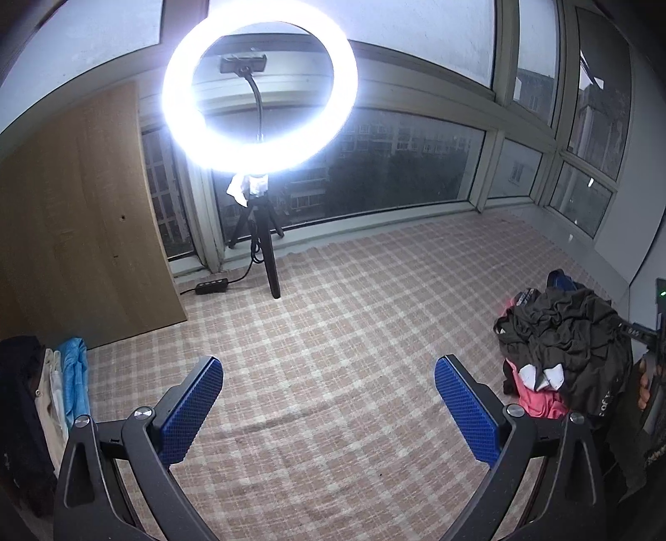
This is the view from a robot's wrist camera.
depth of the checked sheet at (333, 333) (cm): 44.5
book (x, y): no book visible
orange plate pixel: not visible
